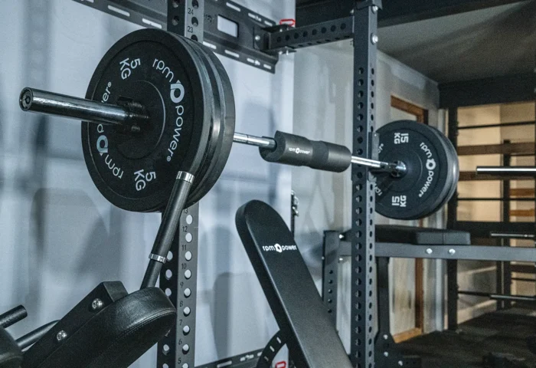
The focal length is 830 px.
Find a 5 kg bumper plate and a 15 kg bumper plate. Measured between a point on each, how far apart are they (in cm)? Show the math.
5 kg bumper plate: at (169, 126), depth ≈ 224.4 cm
15 kg bumper plate: at (419, 171), depth ≈ 404.2 cm
Difference in the image plane ≈ 101.3 cm
Depth difference = 404.2 − 224.4 = 179.8 cm
Straight-line distance = √(difference in the image plane² + depth difference²) = √(101.3² + 179.8²) = 206.4 cm
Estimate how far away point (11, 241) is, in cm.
254.7
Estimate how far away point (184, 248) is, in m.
2.59
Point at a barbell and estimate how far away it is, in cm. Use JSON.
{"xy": [197, 133], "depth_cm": 217.8}
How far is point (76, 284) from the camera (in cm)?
275.4
